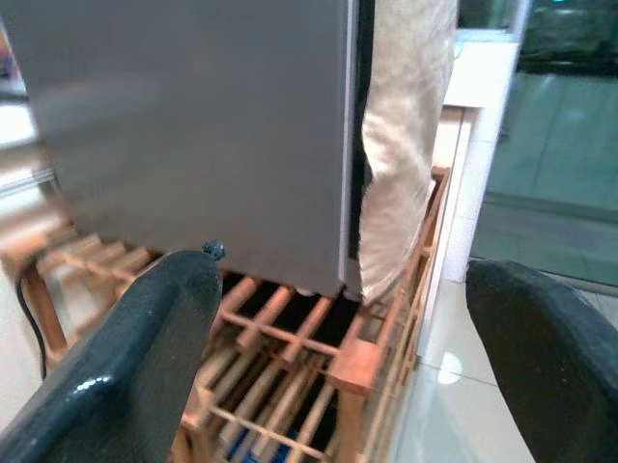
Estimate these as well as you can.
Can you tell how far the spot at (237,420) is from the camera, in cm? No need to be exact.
51 cm
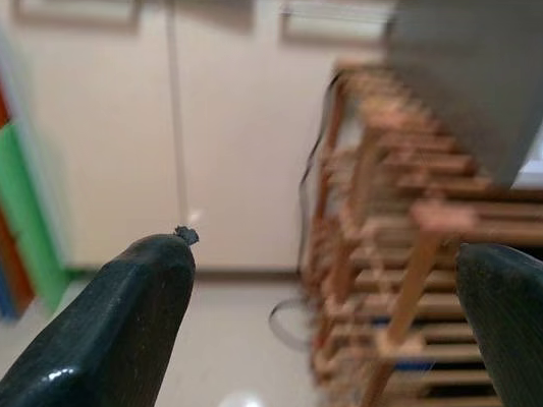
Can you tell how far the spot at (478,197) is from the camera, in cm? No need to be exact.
41 cm
